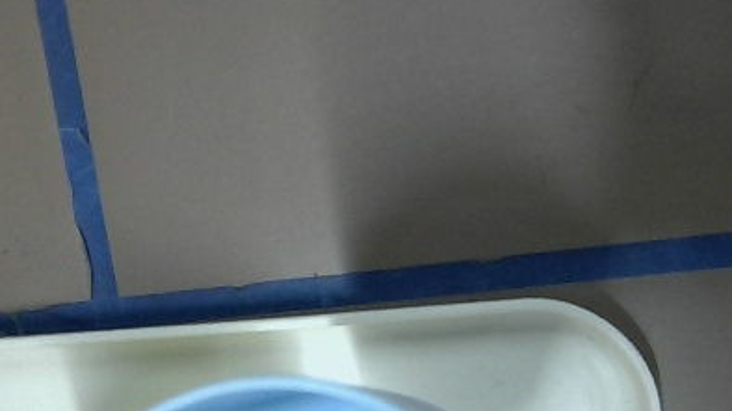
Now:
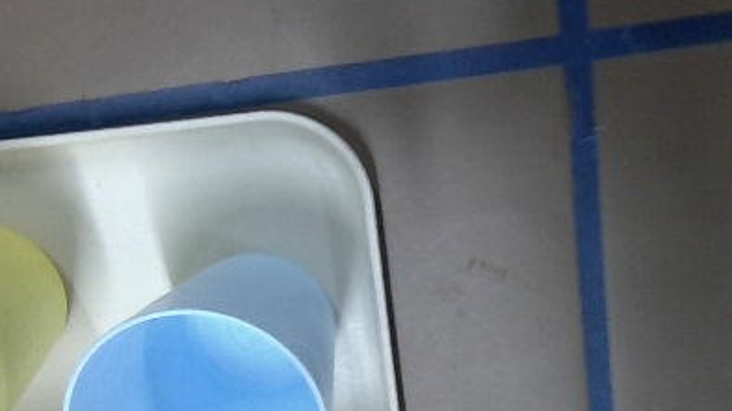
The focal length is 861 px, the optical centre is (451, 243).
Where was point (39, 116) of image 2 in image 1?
[265, 294]
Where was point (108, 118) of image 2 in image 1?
[342, 299]
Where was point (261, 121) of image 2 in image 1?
[522, 309]
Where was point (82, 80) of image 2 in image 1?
[317, 256]
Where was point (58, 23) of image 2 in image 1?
[297, 191]
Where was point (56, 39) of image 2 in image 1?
[293, 209]
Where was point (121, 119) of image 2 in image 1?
[357, 301]
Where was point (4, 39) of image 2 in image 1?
[236, 208]
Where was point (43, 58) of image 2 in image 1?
[277, 230]
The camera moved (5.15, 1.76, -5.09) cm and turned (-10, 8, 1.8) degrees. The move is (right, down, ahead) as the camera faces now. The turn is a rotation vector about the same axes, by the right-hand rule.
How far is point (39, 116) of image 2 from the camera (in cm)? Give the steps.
Same point in image 1: (265, 294)
Lens distortion: small
Without the rotation = (265, 294) rotated by (10, -8, -1.8) degrees = (132, 150)
Disparity in x = 132 − 39 = 93 px
Pixels from centre = 132 − 451 = -319 px
Depth = (focal length × move right − pixels from centre × move ahead) / disparity = (861 × 5.15 − (-319) × (-5.09)) / 93 = (4434.15 − 1623.71) / 93 = 2810.44 / 93 = 30.2 cm
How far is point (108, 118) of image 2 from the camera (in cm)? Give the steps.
Same point in image 1: (342, 299)
Lens distortion: small
Without the rotation = (342, 299) rotated by (10, -8, -1.8) degrees = (215, 153)
Disparity in x = 215 − 108 = 107 px
Pixels from centre = 215 − 451 = -236 px
Depth = (focal length × move right − pixels from centre × move ahead) / disparity = (861 × 5.15 − (-236) × (-5.09)) / 107 = (4434.15 − 1201.24) / 107 = 3232.91 / 107 = 30.2 cm
